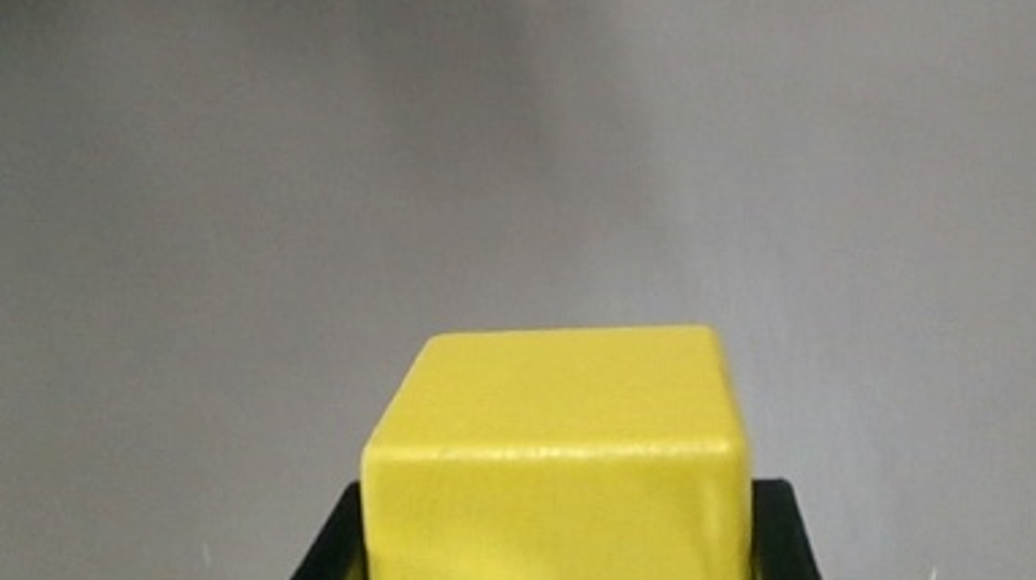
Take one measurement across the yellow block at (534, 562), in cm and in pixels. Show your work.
Physical size ≈ 4.8 cm
Edges: (369, 566), (749, 557)
Apparent size = √((749 - 369)² + (566 - 557)²) = 380 px
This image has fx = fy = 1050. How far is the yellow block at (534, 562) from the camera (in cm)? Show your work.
Distance from the camera = focal length × physical size / apparent size = 1050 × 4.8 / 380 = 13.3 cm
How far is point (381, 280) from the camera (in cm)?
39.8
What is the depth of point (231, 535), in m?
0.396
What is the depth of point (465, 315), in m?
0.399
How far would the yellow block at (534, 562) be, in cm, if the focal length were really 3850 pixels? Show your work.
Distance from the camera = focal length × physical size / apparent size = 3850 × 4.8 / 380 = 48.6 cm
